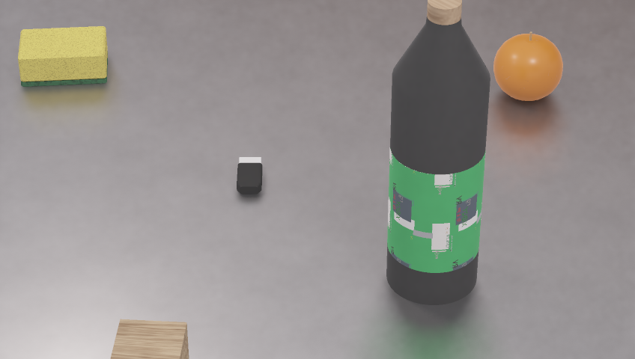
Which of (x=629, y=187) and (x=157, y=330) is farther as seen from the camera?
(x=629, y=187)

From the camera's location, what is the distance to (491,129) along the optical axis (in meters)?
1.93

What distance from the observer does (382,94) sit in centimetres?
198.0

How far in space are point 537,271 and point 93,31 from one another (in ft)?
1.99

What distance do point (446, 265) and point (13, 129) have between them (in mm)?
541

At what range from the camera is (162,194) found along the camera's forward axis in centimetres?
183.1

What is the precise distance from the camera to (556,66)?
193.4cm

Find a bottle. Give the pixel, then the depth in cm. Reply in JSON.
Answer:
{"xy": [436, 161], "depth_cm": 158.8}

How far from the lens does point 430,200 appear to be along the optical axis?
161.5 centimetres

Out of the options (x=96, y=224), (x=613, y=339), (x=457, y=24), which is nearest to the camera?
(x=457, y=24)

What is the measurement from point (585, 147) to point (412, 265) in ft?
1.06

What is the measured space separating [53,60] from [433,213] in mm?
558

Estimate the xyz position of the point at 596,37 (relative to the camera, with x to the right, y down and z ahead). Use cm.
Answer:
(32.7, -16.6, 207.5)

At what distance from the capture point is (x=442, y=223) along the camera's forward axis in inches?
64.18

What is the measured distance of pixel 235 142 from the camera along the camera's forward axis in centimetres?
190.6

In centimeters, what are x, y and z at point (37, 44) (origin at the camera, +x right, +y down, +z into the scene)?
(-31.6, -15.2, 199.2)

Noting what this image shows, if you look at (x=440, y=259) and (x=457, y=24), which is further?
(x=440, y=259)

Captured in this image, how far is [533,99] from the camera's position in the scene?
195.2 cm
